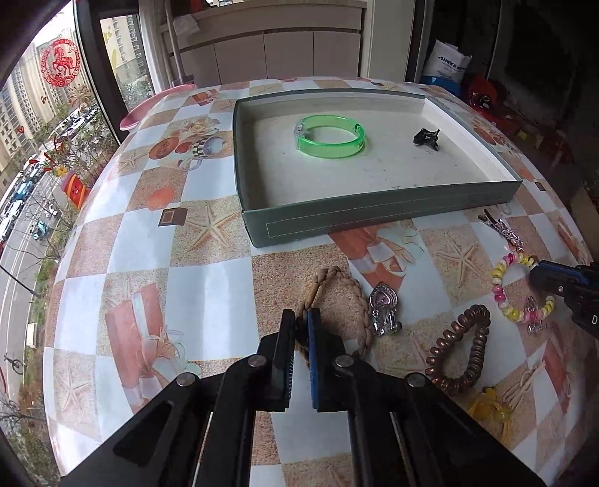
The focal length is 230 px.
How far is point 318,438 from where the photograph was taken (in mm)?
95

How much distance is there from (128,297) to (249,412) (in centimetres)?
13.5

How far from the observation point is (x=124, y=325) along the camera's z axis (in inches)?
4.71

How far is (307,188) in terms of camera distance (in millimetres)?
185

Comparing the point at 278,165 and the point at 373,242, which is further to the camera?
the point at 278,165

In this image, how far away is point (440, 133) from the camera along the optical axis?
0.254 meters

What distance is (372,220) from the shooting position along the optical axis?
6.31 inches

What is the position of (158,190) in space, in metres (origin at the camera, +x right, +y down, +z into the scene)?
(-0.140, -0.065, 0.188)

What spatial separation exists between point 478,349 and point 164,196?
0.909 feet

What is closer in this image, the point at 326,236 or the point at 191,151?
the point at 326,236

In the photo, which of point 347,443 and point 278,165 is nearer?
point 347,443

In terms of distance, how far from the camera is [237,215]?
0.173 m

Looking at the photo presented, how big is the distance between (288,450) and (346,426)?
3.4cm

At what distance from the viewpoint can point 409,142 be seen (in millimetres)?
227

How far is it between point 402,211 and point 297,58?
1.425 m

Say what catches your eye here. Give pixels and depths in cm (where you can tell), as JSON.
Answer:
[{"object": "tan braided cord bracelet", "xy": [337, 296]}, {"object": "desk", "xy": [209, 277], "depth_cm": 14.6}, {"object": "silver heart-stone clip", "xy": [383, 311], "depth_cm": 12.9}]

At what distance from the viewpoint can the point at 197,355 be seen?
0.118 metres

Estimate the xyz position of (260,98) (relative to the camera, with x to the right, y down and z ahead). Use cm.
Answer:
(-5.2, -19.9, 23.8)
